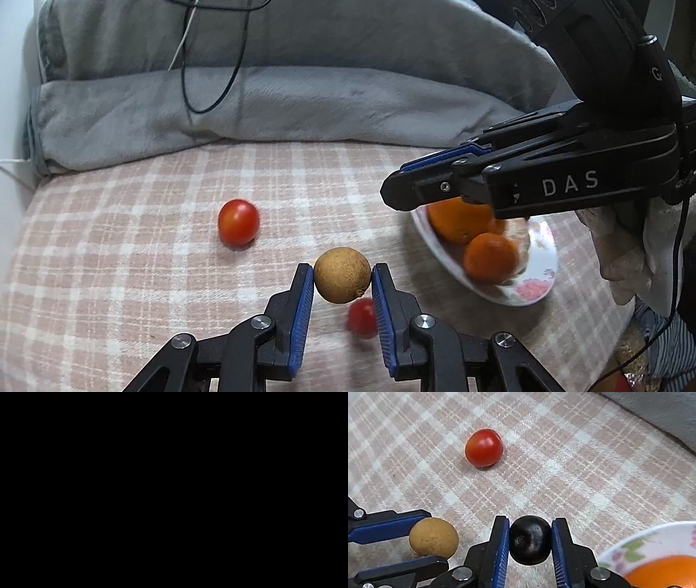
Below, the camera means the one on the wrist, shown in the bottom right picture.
The breadth of the red tomato at column 484, row 448 is about 35 mm.
